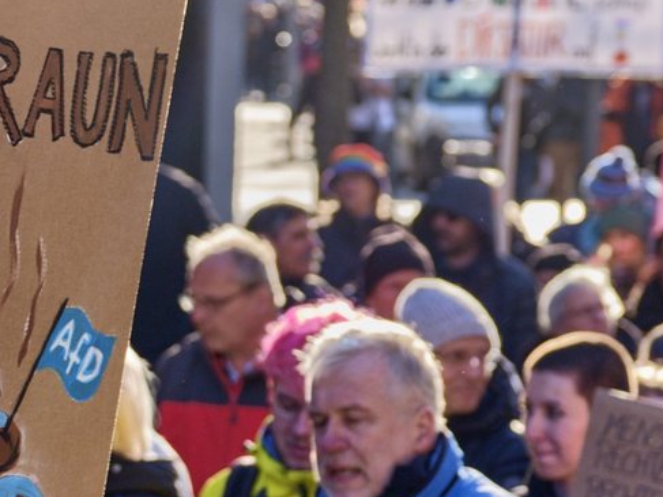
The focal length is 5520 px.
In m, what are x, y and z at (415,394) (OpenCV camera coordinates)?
(0.13, 0.23, 8.66)

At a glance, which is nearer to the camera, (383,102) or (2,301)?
(2,301)

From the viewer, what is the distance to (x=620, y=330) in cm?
1771

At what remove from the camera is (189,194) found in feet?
66.1

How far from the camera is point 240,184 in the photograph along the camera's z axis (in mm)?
61882

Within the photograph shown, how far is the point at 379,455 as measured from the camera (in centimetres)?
855

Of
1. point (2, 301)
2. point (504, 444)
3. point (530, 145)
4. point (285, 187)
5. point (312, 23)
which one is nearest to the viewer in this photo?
point (2, 301)

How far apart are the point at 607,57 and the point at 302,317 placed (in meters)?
18.4

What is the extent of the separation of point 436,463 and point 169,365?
6228 mm

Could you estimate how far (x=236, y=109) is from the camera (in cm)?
2423

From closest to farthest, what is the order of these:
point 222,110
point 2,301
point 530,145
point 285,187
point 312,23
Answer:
point 2,301 < point 222,110 < point 530,145 < point 285,187 < point 312,23

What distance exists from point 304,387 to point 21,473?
367 centimetres

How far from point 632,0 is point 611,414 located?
1793 centimetres

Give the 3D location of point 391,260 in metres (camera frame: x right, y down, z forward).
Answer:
(0.18, 0.04, 16.71)

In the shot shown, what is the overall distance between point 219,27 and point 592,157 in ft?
67.9

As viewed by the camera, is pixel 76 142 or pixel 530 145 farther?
pixel 530 145

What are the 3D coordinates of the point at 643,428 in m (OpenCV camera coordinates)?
(0.62, 0.36, 11.04)

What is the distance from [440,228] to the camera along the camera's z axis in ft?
65.4

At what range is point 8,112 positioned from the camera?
21.5ft

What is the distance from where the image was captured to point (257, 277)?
13.7 m

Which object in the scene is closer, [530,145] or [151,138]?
[151,138]

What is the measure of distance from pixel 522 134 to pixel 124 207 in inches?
1800

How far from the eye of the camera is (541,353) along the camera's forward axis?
37.3 feet
